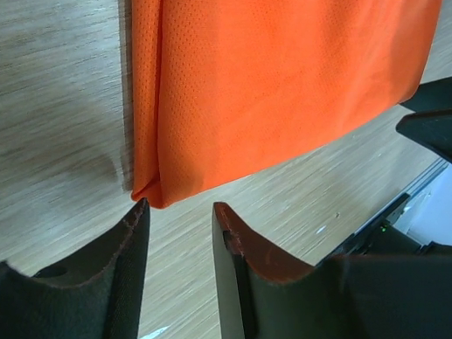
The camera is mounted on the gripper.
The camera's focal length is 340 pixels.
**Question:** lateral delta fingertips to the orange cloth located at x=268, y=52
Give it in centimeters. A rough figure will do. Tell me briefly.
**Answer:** From here, 4 cm right.

